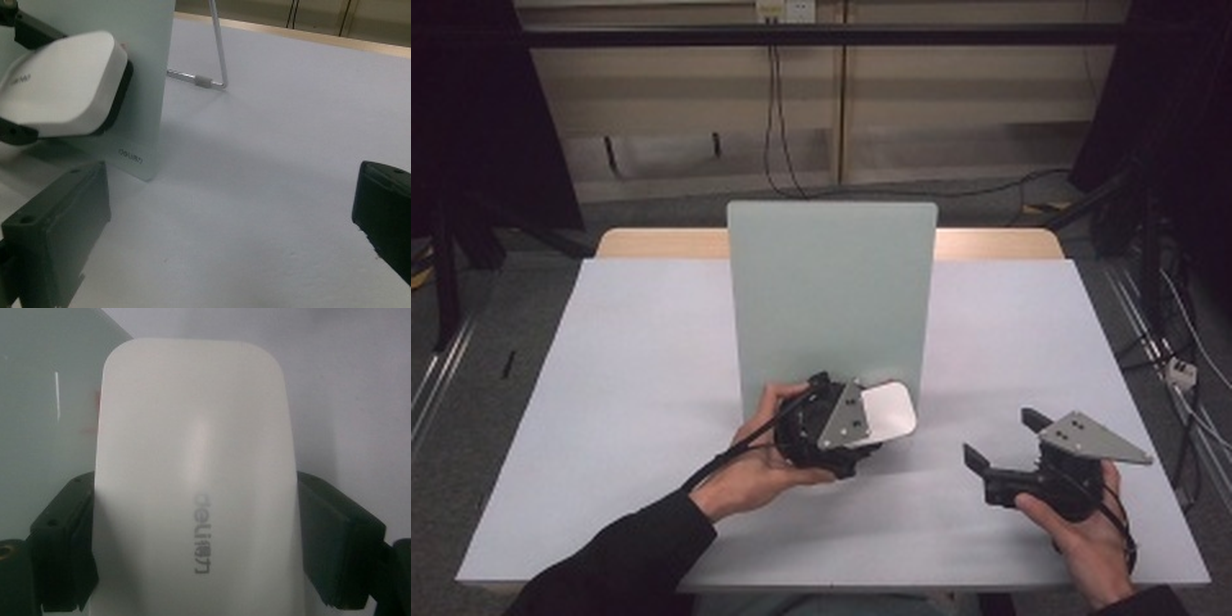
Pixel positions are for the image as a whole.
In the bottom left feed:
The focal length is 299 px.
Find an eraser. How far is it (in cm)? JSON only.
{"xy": [196, 486], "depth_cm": 7.9}
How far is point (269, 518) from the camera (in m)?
0.079
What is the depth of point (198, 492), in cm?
7.9
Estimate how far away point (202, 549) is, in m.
0.075
